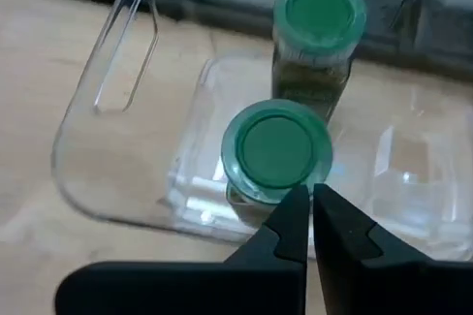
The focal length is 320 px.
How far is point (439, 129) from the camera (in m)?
0.26
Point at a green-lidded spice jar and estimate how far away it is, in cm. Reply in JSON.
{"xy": [319, 15], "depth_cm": 15.2}
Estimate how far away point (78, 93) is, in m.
0.26
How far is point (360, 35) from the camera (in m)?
0.15
